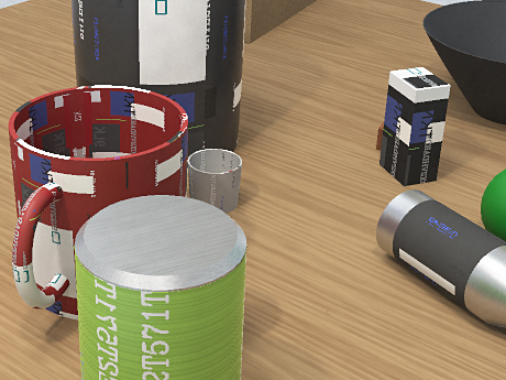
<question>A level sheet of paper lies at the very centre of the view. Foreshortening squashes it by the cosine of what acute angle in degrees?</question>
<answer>61°.</answer>
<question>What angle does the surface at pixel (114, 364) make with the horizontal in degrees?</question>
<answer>90°.</answer>
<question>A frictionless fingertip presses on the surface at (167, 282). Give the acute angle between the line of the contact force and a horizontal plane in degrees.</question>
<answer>45°.</answer>
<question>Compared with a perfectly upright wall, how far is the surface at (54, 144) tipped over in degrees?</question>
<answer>1°.</answer>
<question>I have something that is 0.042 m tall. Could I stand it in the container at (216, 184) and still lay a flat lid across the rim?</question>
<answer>No.</answer>
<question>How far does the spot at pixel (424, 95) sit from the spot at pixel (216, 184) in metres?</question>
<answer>0.155 m.</answer>
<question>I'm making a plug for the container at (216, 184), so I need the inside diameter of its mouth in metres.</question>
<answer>0.035 m.</answer>
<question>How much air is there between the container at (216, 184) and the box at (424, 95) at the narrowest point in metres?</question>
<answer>0.118 m.</answer>
